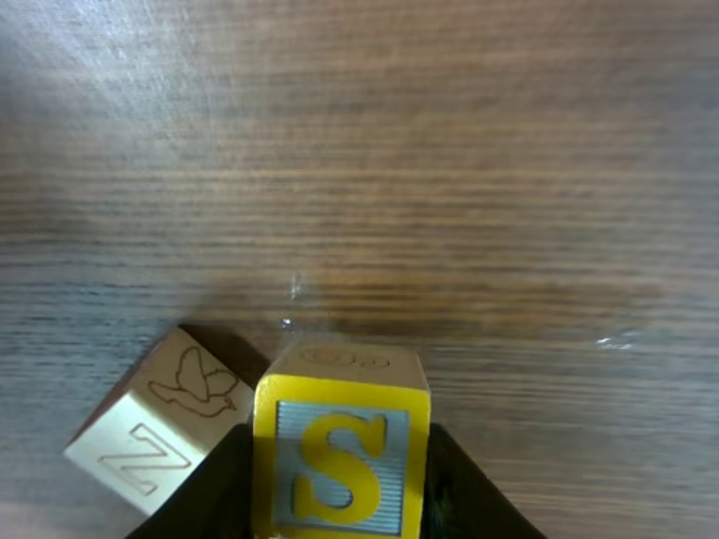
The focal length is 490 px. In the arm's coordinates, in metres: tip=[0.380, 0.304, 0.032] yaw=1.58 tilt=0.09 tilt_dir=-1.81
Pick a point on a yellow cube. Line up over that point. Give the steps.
Yellow cube: pixel (340, 416)
Spot straight below the gripper: (337, 446)
Offset right in the picture ~ 0.001 m
Offset up in the picture ~ 0.013 m
Picture right, in the arm's axes = (cos(yaw), sin(yaw)) = (cos(1.58), sin(1.58)) = (-0.009, 1.000)
Picture up, in the arm's axes = (-sin(yaw), cos(yaw)) = (-1.000, -0.009)
Move = offset right * picture right + offset up * picture up = 0.001 * (-0.009, 1.000) + 0.013 * (-1.000, -0.009) = (-0.013, 0.001) m
Target = tip + move = (0.380, 0.304) + (-0.013, 0.001) = (0.367, 0.305) m
Length of the move = sqrt((-0.013)**2 + 0.001**2) = 0.013 m
Lined up to begin with (within 0.02 m)? 0.013 < 0.02, so yes
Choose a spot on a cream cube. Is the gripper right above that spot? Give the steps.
Cream cube: pixel (168, 412)
Spot straight below the gripper: (337, 446)
Offset right in the picture ~ -0.040 m
Offset up in the picture ~ -0.006 m (as if seen from straight overhead; perspective puts the point's pixel above the landing spot)
Picture right, in the arm's axes = (cos(yaw), sin(yaw)) = (cos(1.58), sin(1.58)) = (-0.009, 1.000)
Picture up, in the arm's axes = (-sin(yaw), cos(yaw)) = (-1.000, -0.009)
Move = offset right * picture right + offset up * picture up = -0.040 * (-0.009, 1.000) + (-0.006) * (-1.000, -0.009) = (0.006, -0.040) m
Target = tip + move = (0.380, 0.304) + (0.006, -0.040) = (0.386, 0.264) m
Length of the move = sqrt(0.006**2 + (-0.040)**2) = 0.040 m
Lined up (within 0.02 m)? 0.040 >= 0.02, so no
